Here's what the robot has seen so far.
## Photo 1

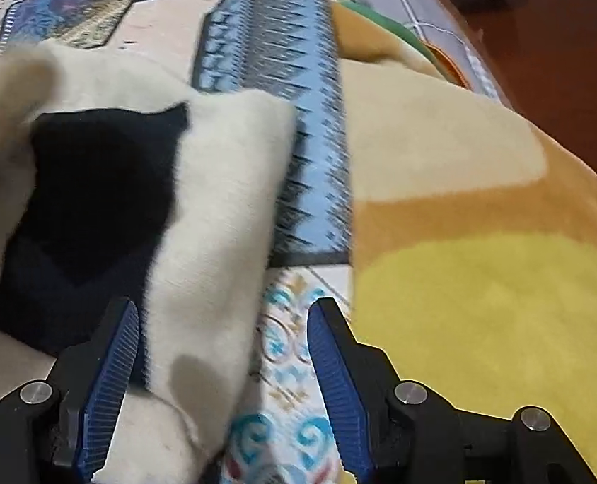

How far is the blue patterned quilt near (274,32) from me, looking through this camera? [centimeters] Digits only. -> 25.2
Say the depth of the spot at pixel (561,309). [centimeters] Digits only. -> 16.3
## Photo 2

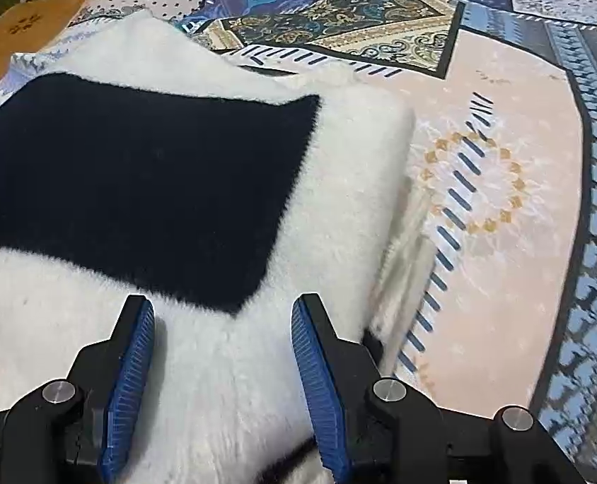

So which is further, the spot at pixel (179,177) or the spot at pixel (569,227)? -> spot at pixel (569,227)
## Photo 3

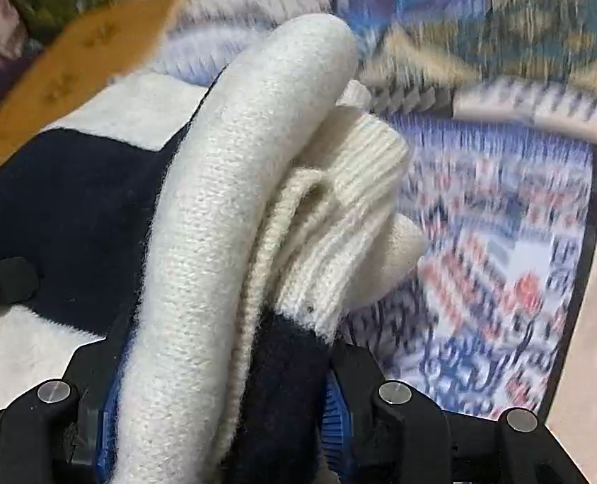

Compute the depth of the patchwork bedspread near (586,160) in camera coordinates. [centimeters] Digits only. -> 16.4
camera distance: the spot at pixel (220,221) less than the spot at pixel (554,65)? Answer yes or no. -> Yes.
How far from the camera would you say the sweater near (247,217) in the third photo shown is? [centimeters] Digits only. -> 8.1
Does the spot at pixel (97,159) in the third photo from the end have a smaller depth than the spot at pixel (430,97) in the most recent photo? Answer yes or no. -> Yes.
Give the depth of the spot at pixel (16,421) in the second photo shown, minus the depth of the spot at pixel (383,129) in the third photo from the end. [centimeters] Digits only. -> -14.8
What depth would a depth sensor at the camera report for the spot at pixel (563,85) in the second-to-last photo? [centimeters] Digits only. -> 24.6
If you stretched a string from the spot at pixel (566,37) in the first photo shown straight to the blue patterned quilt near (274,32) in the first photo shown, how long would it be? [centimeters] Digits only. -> 123.0
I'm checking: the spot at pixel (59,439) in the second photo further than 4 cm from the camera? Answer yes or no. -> Yes.
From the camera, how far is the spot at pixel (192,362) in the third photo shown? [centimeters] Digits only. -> 7.3
